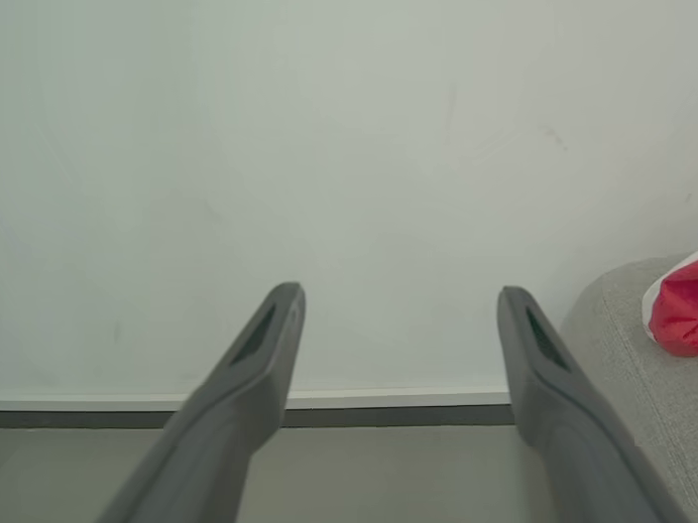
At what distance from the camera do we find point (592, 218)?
22.18 inches

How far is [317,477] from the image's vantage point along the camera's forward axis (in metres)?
0.71

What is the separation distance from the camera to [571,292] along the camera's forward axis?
61.1 centimetres

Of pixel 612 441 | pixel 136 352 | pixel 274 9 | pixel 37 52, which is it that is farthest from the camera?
pixel 136 352

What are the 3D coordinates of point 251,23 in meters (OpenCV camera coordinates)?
(-0.107, -0.260, 0.552)

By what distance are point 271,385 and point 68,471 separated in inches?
35.88

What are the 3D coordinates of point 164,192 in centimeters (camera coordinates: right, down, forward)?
(-23.8, -8.8, 66.6)

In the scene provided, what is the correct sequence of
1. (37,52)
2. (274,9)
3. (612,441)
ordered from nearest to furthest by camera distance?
(612,441)
(274,9)
(37,52)

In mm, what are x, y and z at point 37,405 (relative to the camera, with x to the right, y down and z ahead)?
(-533, 249, 888)

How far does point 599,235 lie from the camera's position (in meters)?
0.57

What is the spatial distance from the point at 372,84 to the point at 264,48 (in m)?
0.13

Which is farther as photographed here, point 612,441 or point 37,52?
point 37,52

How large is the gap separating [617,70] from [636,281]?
236 millimetres

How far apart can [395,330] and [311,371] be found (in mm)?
156

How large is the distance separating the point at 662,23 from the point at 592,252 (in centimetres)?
26.2

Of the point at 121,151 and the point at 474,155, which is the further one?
the point at 121,151

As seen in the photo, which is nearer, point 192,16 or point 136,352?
point 192,16

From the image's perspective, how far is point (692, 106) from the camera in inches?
19.16

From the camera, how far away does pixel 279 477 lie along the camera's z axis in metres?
0.73

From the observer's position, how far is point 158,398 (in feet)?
2.75

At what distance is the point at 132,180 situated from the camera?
0.67m

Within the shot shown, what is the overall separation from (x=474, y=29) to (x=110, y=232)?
541mm

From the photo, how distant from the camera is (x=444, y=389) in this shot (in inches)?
28.43
